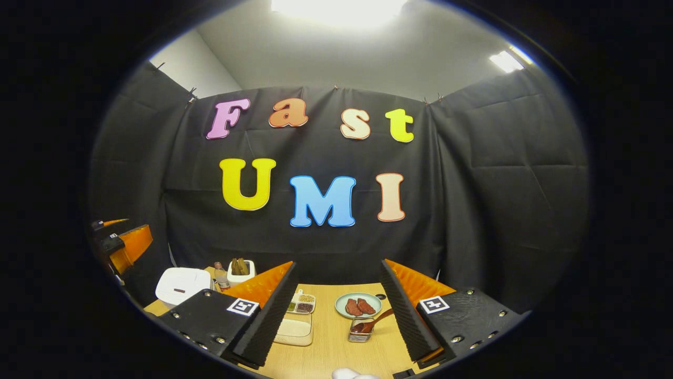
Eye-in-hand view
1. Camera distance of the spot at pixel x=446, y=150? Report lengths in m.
0.910 m
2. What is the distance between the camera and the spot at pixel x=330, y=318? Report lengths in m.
0.481 m
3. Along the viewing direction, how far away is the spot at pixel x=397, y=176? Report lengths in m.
0.940 m
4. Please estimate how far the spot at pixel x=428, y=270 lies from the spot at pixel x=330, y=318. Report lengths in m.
0.661 m
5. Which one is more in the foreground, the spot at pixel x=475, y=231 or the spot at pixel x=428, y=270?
the spot at pixel x=475, y=231
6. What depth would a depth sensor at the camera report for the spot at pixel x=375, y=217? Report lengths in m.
0.903 m
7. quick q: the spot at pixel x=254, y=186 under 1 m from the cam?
yes
